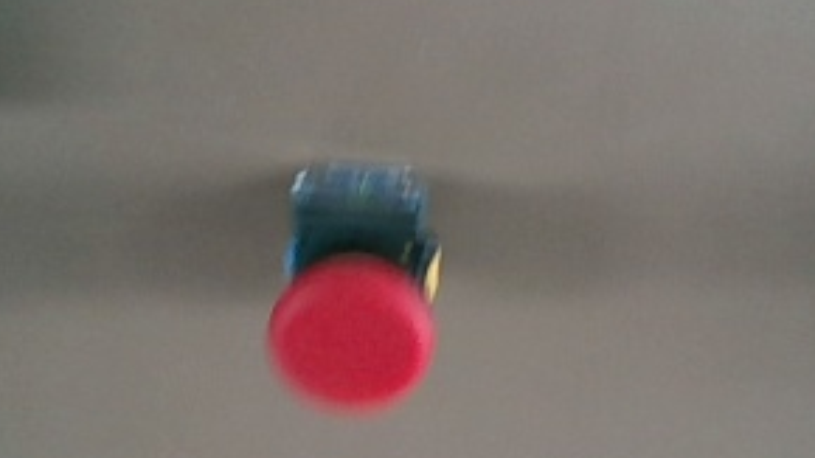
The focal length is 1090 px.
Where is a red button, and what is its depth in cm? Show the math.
Pixel: (352, 330)
Edges: (271, 332), (434, 332)
Span in the image = 434 - 271 = 163 px
Actual span ~ 3.8 cm
Distance from the camera = focal length * actual span / span in the image = 1090 * 3.8 / 163 = 25.4 cm
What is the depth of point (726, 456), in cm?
36.2
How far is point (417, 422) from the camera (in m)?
0.355
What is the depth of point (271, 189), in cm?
31.6
